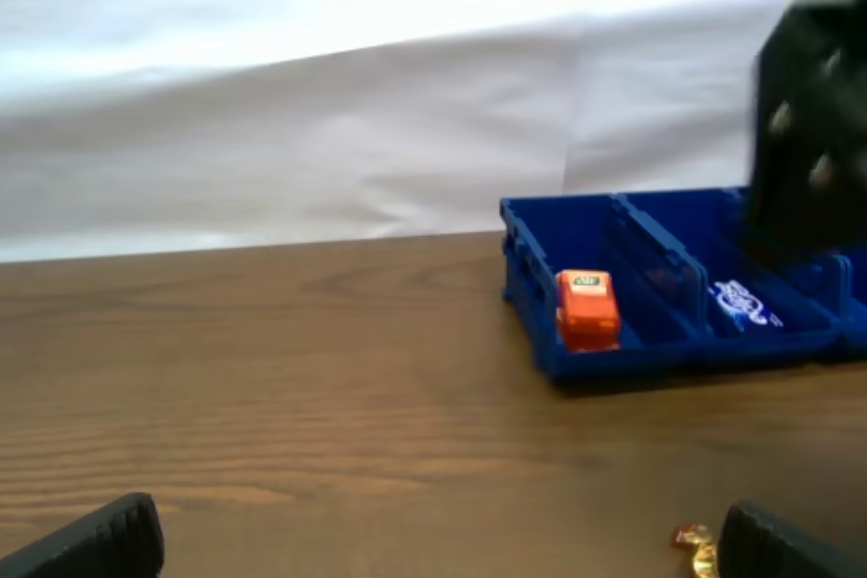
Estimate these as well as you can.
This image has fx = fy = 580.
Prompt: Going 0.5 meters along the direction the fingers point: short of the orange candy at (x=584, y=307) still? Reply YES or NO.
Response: NO.

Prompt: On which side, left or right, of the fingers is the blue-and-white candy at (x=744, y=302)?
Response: Right.

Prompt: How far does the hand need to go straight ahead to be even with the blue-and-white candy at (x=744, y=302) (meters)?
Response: Approximately 0.345 meters.

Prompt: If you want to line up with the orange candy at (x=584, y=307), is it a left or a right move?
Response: Right.

